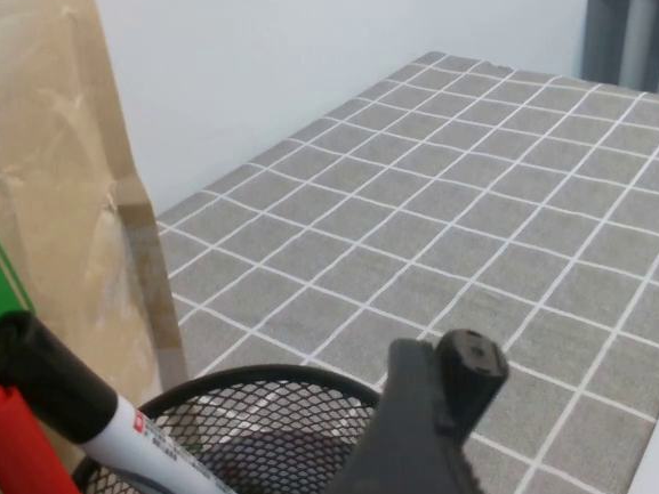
How far are the surface at column 268, row 179 and the surface at column 243, row 147 from each other?
=> 4.1 cm.
Estimate the camera's range to the surface at column 506, row 252.
=> 41.0 cm.
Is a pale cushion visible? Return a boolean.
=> False
